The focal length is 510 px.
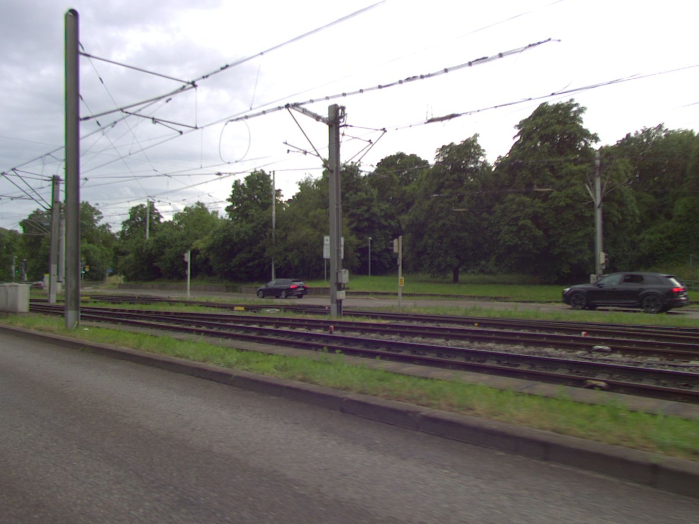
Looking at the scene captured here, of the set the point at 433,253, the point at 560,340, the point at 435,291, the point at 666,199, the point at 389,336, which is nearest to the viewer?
the point at 560,340

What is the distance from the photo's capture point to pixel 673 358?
929cm

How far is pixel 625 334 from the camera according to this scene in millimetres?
12699

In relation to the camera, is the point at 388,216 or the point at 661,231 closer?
the point at 661,231

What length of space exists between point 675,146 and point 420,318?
43935mm

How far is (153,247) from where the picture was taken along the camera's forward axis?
193 ft

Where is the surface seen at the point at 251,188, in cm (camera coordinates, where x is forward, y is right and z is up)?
(6284, -1187, 867)

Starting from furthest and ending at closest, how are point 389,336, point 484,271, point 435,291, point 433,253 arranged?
point 484,271
point 433,253
point 435,291
point 389,336

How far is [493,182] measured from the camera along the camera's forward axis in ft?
137

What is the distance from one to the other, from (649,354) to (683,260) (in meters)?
41.2

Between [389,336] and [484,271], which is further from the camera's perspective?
[484,271]

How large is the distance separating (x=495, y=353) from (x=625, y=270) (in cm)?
4277

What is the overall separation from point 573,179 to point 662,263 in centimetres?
1428

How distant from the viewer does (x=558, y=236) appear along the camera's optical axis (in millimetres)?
38035

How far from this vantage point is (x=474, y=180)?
44626 millimetres

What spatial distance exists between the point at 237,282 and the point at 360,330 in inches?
1565

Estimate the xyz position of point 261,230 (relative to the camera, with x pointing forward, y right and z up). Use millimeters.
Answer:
(47122, -7980, 2828)

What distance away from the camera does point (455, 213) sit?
39825 millimetres

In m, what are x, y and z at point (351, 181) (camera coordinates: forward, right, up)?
(56.35, 0.28, 8.53)

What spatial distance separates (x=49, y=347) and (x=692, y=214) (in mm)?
48348

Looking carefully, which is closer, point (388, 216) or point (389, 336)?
point (389, 336)

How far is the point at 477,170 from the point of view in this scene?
137 feet

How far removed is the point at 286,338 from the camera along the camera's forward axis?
13224 millimetres
